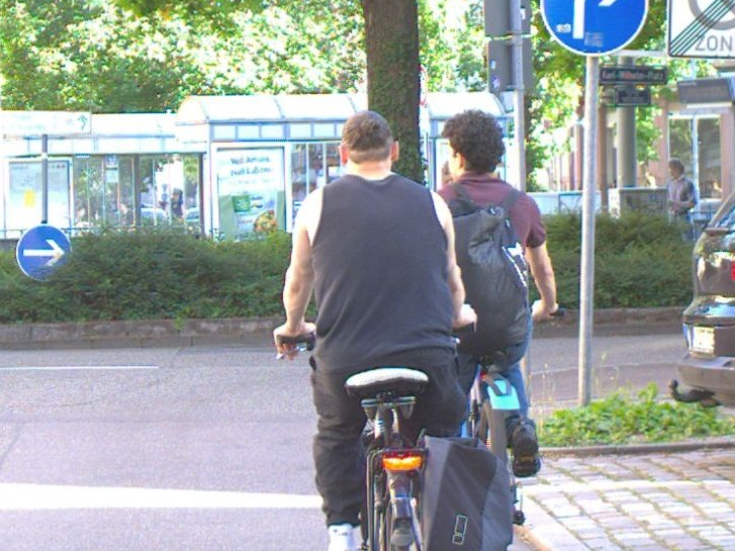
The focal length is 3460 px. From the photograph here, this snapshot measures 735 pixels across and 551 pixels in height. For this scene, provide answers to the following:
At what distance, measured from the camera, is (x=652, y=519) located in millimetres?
15176

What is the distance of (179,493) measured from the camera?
55.8 feet

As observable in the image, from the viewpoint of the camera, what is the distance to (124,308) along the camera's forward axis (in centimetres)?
3588

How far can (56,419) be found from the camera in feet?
73.9

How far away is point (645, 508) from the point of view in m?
15.6

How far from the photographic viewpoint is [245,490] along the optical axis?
1740 cm

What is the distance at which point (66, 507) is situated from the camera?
16334 mm

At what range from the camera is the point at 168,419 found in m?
22.6
